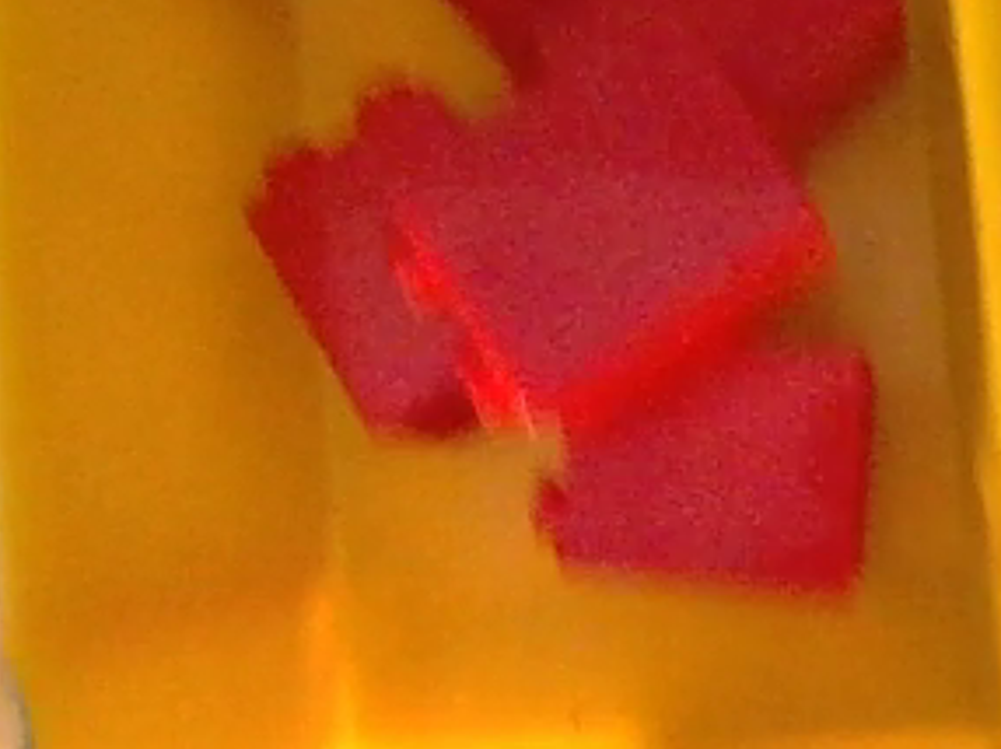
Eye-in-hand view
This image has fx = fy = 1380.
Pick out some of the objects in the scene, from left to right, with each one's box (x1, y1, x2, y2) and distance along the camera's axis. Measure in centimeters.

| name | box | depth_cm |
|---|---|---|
| red toy brick | [248, 88, 476, 438] | 18.5 |
| red toy brick | [392, 21, 833, 430] | 14.6 |
| red toy brick | [536, 350, 875, 592] | 17.4 |

